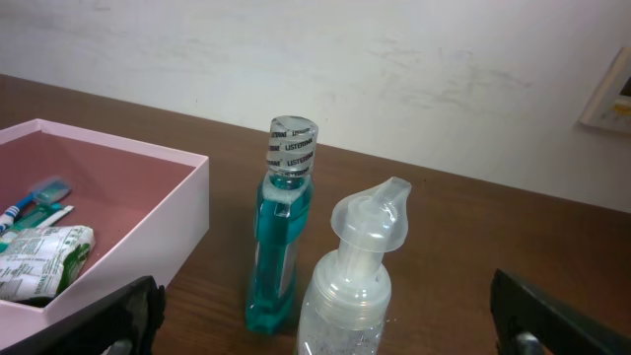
Compute the distance between the fingertips and the box at column 136, row 197. Answer: The straight-line distance between the gripper tips and the box at column 136, row 197 is 13 in.
Robot, how far forward along the gripper's pointing direction is the teal mouthwash bottle at column 286, row 187 from your fingertips? Answer: The fingertips would draw even with the teal mouthwash bottle at column 286, row 187 after a forward move of 5 in.
